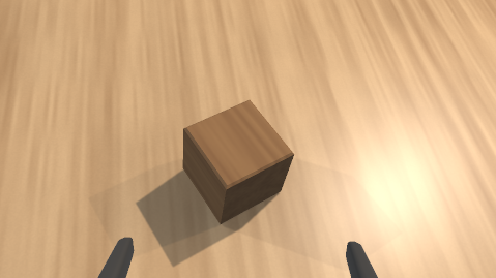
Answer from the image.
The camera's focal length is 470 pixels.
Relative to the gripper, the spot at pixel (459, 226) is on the right.
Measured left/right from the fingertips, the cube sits 0.2 cm left.
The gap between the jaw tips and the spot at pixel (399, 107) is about 12.9 cm.
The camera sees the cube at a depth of 15.0 cm.
